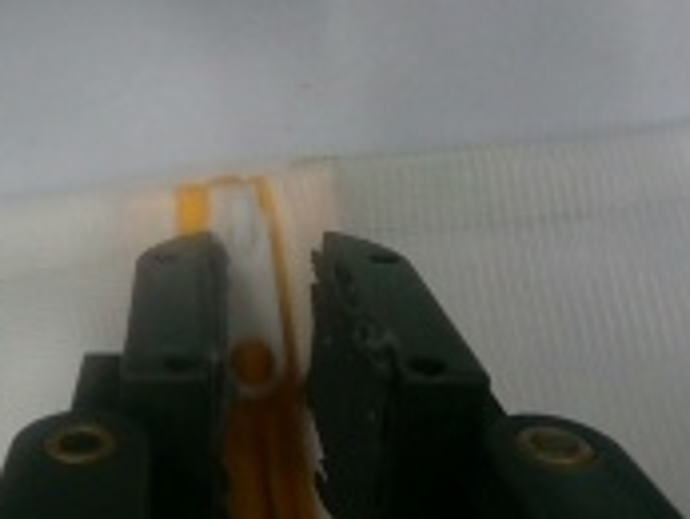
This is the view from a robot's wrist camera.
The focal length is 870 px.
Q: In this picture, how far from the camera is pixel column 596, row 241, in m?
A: 0.121
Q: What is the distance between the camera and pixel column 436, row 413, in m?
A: 0.072
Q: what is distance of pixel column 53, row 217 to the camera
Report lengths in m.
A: 0.114
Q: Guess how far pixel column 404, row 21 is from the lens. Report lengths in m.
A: 0.137
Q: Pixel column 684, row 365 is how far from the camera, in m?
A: 0.116
